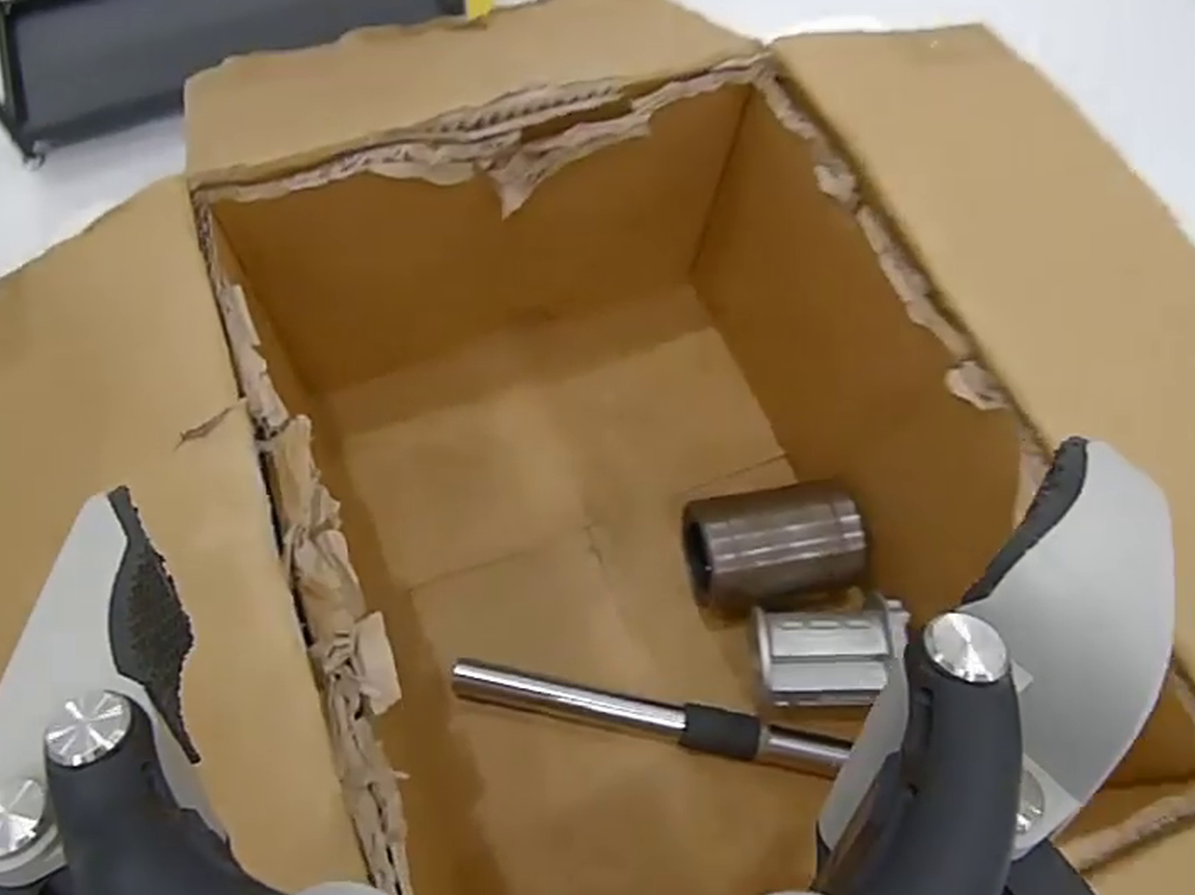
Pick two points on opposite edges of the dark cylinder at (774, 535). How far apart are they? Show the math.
Physical size ≈ 5.0 cm
Edges: (767, 489), (786, 603)
Size in pixels = √((786 − 767)² + (603 − 489)²) = 116 px
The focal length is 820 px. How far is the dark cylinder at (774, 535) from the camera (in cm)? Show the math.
Depth = focal length × physical size ÷ size in pixels = 820 × 5.0 ÷ 116 = 35.3 cm
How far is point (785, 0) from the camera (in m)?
1.583
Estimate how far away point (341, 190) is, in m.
0.308
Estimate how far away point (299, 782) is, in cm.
20.7
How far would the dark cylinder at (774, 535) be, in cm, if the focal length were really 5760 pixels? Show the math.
Depth = focal length × physical size ÷ size in pixels = 5760 × 5.0 ÷ 116 = 248.3 cm
